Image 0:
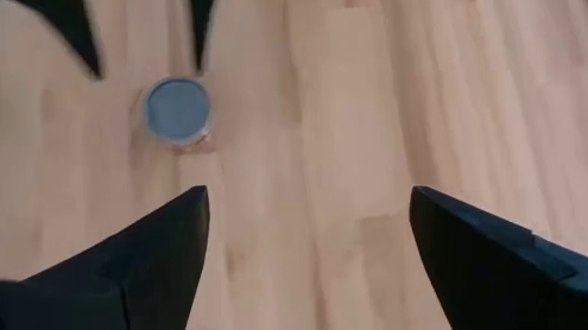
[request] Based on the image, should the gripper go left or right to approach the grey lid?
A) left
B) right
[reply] A
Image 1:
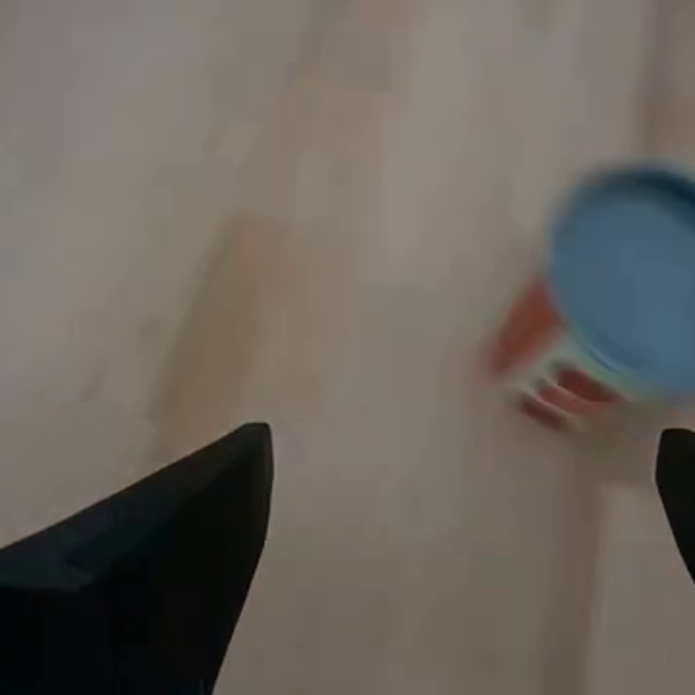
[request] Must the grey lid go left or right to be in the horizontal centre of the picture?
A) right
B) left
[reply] B
